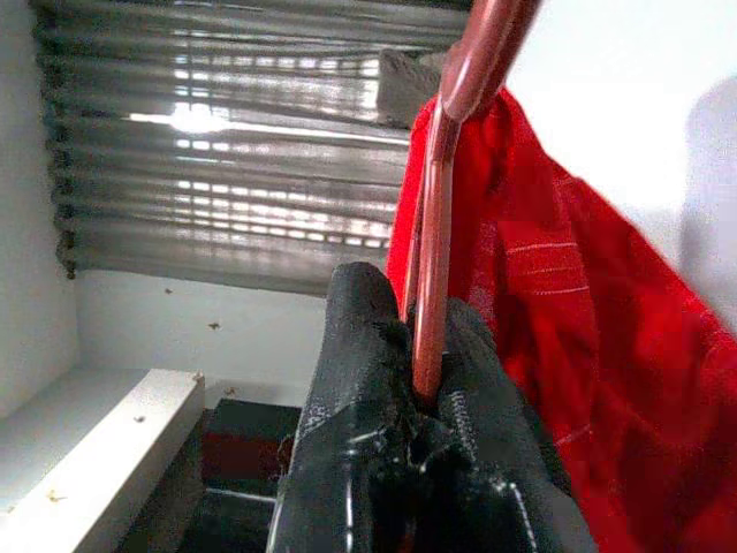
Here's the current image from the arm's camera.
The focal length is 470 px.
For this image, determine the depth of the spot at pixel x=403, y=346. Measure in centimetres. 6.7 centimetres
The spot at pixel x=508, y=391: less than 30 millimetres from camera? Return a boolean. false
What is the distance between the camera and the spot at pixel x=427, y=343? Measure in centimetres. 6.3 centimetres
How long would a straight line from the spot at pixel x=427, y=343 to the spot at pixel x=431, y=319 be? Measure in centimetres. 0.3 centimetres
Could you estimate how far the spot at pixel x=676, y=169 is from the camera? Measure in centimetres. 20.0 centimetres
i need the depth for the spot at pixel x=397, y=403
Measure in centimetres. 5.7 centimetres
